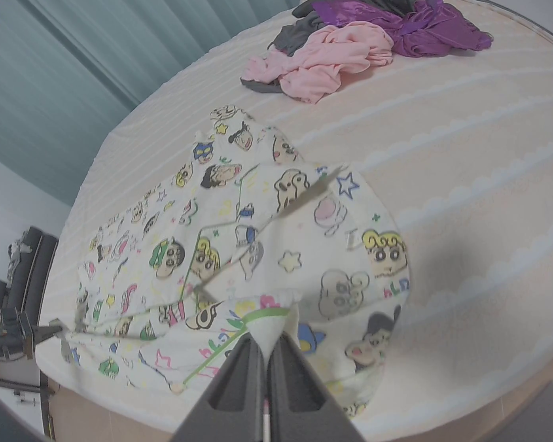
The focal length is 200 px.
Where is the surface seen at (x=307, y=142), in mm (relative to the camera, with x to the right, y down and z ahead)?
(41, -103, 261)

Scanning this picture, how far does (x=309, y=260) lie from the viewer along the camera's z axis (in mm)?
182

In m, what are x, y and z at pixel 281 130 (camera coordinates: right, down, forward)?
(0.008, -0.136, 0.293)

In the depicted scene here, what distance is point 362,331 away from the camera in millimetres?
134

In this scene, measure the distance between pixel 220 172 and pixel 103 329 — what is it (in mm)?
336

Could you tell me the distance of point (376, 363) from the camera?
11.9 cm

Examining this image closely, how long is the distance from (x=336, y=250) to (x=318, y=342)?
0.262 feet

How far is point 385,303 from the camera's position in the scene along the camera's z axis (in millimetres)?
144

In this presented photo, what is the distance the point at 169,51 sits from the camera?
0.98 m

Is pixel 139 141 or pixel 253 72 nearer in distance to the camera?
pixel 253 72

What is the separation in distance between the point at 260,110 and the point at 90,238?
0.57 meters

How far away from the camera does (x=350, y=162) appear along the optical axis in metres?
0.22

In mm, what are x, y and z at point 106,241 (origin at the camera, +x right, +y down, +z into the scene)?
(-395, 45, 382)

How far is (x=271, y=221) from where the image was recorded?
0.21m

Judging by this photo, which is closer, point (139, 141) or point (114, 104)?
point (139, 141)

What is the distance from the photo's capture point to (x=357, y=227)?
0.18m

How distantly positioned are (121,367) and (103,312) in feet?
0.40

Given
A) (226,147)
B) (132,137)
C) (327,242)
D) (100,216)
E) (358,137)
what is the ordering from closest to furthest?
(327,242) → (358,137) → (226,147) → (100,216) → (132,137)

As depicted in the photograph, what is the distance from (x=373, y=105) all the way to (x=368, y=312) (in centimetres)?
25.8

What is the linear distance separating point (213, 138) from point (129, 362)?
0.38 meters

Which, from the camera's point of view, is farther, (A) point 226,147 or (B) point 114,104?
(B) point 114,104

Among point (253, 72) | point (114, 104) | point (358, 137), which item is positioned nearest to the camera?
point (358, 137)

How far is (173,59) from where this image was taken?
103.6 centimetres
